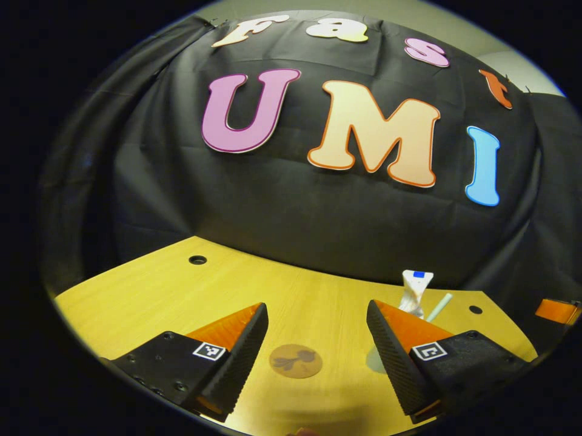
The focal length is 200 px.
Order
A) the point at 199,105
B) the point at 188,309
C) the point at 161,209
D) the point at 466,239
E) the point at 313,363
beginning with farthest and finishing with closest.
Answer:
the point at 161,209 > the point at 199,105 > the point at 466,239 > the point at 188,309 > the point at 313,363

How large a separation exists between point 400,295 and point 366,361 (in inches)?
11.25

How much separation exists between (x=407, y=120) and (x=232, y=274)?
2.161 feet

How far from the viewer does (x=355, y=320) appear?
338 millimetres

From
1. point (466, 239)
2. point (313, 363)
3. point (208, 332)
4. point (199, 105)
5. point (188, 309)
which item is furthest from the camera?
point (199, 105)

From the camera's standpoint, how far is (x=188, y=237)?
25.64 inches

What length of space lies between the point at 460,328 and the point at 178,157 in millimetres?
991

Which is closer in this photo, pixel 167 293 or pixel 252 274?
pixel 167 293

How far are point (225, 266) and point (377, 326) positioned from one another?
1.553ft

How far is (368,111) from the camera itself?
409 millimetres

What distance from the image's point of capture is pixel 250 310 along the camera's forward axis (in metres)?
0.125

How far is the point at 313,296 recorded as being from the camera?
0.423 m

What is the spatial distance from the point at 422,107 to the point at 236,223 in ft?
2.240

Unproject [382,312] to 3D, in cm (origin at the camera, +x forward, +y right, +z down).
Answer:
(11.0, 6.2, 7.6)

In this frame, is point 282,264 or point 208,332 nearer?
point 208,332

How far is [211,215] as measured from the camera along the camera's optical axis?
1.968ft

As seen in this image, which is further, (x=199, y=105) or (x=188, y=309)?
(x=199, y=105)

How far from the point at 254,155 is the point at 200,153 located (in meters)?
0.202

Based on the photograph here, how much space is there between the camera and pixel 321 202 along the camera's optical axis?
1.630 feet

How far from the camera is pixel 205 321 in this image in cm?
28.4

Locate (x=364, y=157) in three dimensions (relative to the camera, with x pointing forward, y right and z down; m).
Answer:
(0.440, 0.180, -0.177)

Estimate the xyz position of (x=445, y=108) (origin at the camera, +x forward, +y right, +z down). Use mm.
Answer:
(345, 437, -386)

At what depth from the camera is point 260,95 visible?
437 mm
